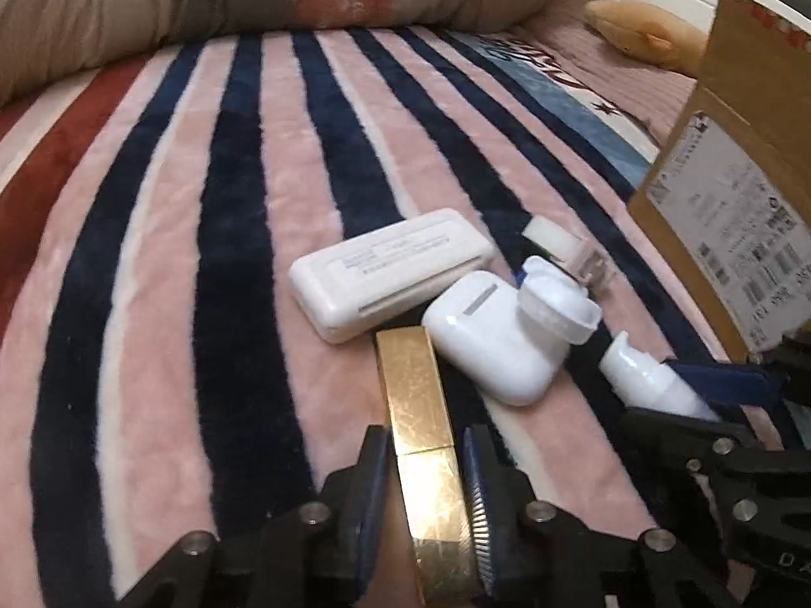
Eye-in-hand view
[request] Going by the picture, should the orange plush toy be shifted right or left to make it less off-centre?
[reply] left
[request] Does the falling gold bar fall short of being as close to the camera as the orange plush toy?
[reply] no
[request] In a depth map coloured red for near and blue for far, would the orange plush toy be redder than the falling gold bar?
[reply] no
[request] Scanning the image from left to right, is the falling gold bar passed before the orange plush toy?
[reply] yes
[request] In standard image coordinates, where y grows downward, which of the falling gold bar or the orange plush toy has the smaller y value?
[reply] the orange plush toy
